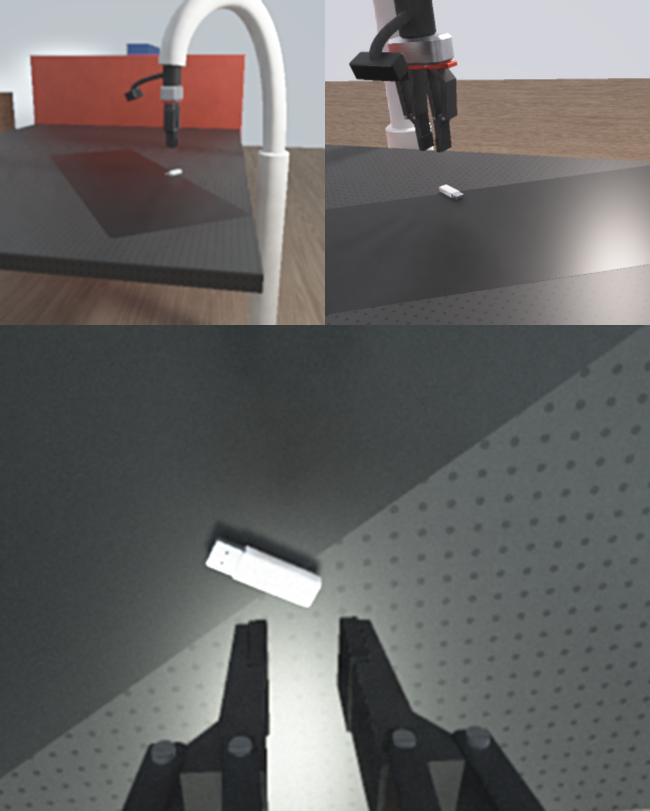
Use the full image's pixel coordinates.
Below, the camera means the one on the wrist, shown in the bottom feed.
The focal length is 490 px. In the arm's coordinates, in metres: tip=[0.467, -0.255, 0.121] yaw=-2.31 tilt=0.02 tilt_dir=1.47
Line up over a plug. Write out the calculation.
Plug: at (263, 572)
Going straight down, the gripper lands at: (292, 551)
Gap right in the picture: about -0.012 m
Gap up in the picture: about -0.006 m
Picture right, in the arm's axes = (cos(yaw), sin(yaw)) = (cos(-2.31), sin(-2.31)) = (-0.674, -0.739)
Picture up, in the arm's axes = (-sin(yaw), cos(yaw)) = (0.739, -0.674)
Move = gap right * picture right + gap up * picture up = -0.012 * (-0.674, -0.739) + (-0.006) * (0.739, -0.674) = (0.004, 0.013) m
Target = tip + move = (0.467, -0.255) + (0.004, 0.013) = (0.471, -0.242) m
Length of the move = sqrt(0.004^2 + 0.013^2) = 0.014 m
Lined up before moving (within 0.02 m)? 0.014 < 0.02, so yes
